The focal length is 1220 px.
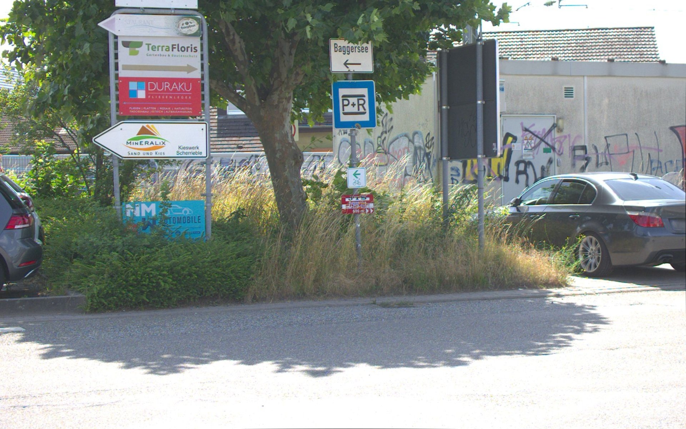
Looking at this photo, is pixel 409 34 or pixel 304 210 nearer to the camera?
pixel 409 34

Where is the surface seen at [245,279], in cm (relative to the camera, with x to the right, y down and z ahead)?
(-107, 77, 1376)

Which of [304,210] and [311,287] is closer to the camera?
[311,287]

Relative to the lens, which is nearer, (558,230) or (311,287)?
(311,287)

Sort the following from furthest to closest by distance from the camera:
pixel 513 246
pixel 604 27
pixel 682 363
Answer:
1. pixel 604 27
2. pixel 513 246
3. pixel 682 363

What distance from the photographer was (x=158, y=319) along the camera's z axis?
12.5 m

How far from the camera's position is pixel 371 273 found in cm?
1477

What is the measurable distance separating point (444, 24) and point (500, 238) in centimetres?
286

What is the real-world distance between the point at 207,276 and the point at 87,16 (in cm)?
518

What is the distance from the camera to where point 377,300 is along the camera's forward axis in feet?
46.5

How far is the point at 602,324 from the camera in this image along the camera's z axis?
12351 millimetres

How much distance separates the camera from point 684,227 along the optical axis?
15972 mm

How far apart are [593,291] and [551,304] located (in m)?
1.15

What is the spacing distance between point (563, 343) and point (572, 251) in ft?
14.8

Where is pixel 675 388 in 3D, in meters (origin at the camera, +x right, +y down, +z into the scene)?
(2.50, 1.33, 9.15)

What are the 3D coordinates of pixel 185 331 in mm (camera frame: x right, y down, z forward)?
(-1508, 1165, 11865)

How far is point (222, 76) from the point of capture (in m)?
16.9

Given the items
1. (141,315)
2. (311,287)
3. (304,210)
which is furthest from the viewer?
(304,210)

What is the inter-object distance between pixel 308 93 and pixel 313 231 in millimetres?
1968

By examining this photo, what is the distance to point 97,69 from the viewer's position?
16403 mm

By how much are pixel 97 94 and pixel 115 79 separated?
334 mm

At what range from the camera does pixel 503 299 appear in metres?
14.5

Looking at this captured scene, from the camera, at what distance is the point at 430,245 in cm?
1541
